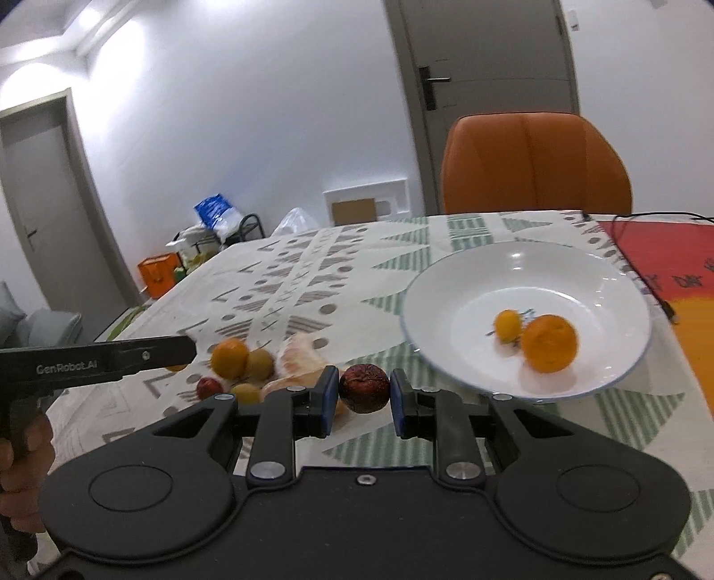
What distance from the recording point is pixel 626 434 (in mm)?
151

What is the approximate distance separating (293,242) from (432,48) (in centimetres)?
136.9

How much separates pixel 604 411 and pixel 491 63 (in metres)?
1.651

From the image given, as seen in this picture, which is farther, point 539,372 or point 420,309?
point 420,309

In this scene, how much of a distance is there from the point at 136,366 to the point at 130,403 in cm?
20.0

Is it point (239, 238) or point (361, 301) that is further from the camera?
point (239, 238)

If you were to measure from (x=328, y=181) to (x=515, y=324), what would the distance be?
1678 millimetres

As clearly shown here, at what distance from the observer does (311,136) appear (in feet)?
5.358

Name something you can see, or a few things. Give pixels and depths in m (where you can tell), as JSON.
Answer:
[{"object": "orange chair", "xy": [536, 165], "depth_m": 0.677}, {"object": "dark red wrinkled fruit", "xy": [365, 388], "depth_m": 0.118}, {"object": "small red fruit", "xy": [209, 387]}, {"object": "red mat", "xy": [661, 250]}]

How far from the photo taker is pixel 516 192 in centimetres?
68.9

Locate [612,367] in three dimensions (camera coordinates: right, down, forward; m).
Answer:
(0.161, 0.048, 0.171)

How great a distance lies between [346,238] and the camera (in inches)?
20.84

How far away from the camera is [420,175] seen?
1632mm

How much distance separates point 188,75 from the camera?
4.925ft

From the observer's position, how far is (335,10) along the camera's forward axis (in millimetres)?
1223

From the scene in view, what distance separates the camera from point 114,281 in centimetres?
220.8

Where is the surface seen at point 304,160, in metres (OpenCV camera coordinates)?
(-0.345, -0.743, 1.715)

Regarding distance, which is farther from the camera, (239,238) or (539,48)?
(239,238)
